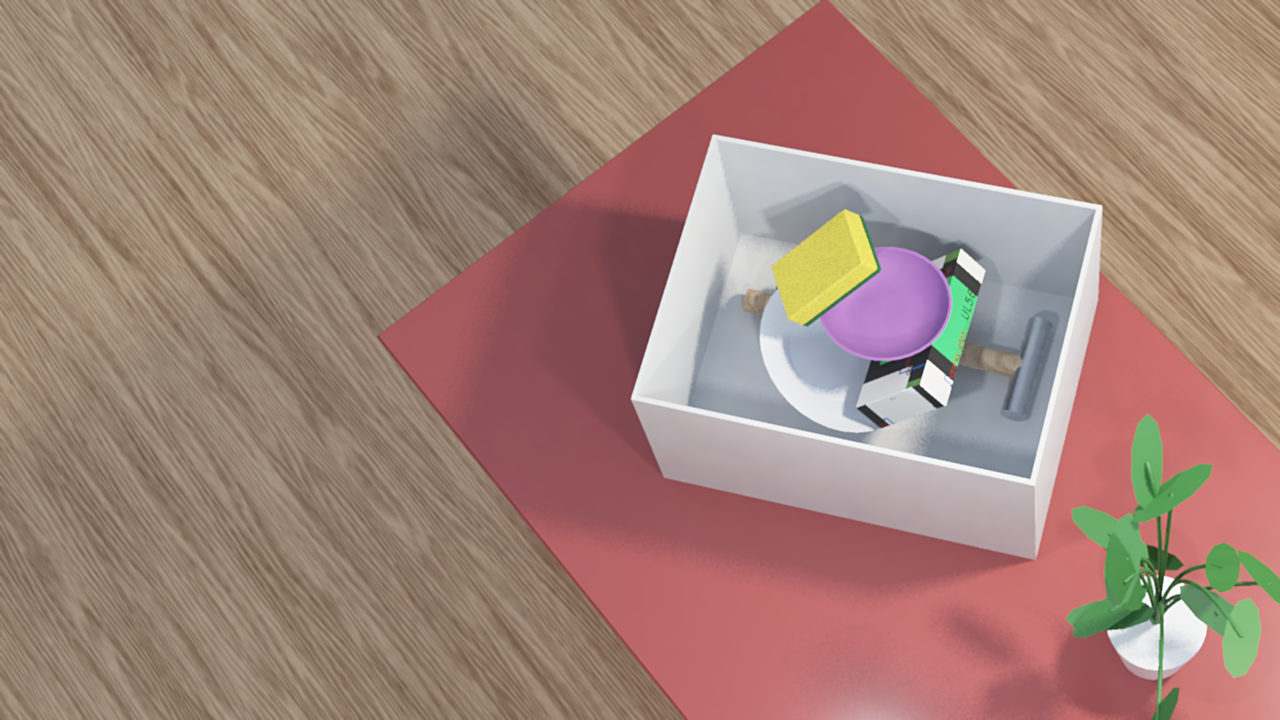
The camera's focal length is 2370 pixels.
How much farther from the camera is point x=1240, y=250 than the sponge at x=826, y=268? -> By about 3.1 ft.
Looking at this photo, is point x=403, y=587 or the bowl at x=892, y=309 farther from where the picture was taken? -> Point x=403, y=587, I'd say.
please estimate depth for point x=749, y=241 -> It's 8.6 ft away.
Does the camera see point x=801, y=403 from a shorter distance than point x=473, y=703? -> yes
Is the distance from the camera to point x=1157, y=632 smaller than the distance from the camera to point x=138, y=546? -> yes
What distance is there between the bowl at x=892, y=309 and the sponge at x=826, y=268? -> 0.3 ft or so.
